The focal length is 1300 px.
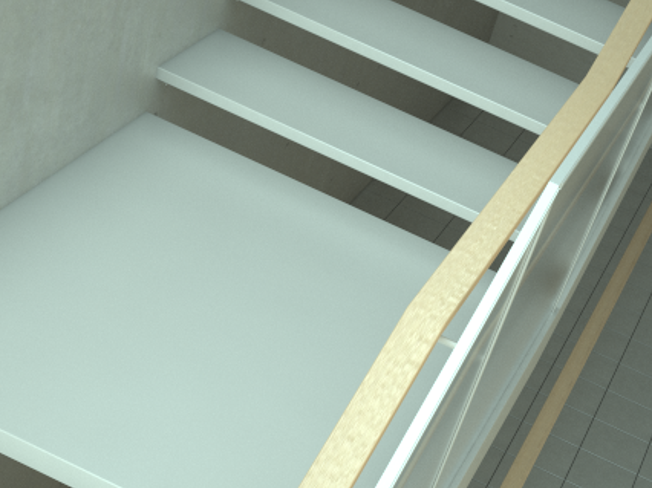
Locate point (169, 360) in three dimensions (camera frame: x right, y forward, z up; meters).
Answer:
(-0.42, 3.60, -0.30)

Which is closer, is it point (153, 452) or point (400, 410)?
point (153, 452)

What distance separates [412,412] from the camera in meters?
3.69

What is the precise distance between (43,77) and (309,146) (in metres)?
0.99

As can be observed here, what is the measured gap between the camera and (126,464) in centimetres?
318

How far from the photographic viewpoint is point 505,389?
12.3 ft

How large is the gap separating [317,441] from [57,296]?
84 centimetres

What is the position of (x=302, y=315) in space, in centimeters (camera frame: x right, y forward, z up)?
(-7, 397, -21)

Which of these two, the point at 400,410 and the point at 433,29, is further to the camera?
the point at 433,29

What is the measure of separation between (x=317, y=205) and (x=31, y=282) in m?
1.16

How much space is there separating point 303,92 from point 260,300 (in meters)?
1.15

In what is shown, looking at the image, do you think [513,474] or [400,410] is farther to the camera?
[513,474]

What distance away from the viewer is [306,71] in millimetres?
5080

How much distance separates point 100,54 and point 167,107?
2.22ft

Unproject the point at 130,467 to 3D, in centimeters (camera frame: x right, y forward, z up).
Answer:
(-48, 317, -52)

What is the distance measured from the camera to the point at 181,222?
4.23m

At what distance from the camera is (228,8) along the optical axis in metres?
5.20

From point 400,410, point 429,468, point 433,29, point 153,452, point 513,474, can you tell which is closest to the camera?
point 429,468

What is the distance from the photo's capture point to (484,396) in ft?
10.1

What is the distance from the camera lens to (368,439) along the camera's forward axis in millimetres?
2336

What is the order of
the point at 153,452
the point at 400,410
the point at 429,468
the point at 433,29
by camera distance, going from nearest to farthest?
the point at 429,468, the point at 153,452, the point at 400,410, the point at 433,29

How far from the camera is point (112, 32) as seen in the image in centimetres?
434

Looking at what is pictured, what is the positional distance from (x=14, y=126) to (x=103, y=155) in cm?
54
